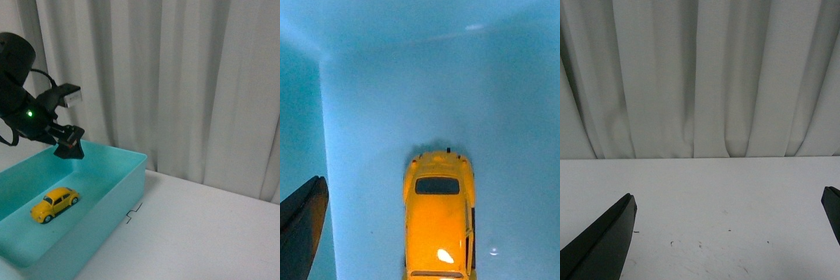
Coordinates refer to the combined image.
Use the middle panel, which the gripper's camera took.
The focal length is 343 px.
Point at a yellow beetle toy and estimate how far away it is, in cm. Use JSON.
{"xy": [439, 231], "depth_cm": 19.2}
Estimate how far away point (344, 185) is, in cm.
24.1
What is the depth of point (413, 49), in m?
0.25
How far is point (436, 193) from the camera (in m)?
0.20
